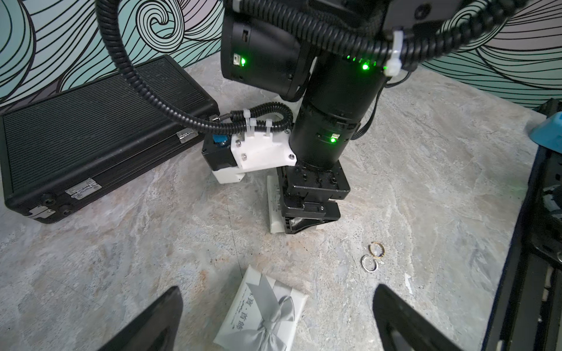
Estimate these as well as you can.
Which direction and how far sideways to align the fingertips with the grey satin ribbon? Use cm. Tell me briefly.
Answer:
Best guess: 2.4 centimeters left.
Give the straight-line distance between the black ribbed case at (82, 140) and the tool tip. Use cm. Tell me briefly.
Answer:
About 36.6 centimeters from the black ribbed case.
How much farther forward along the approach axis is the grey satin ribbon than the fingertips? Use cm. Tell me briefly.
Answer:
Estimated 4.1 centimeters.
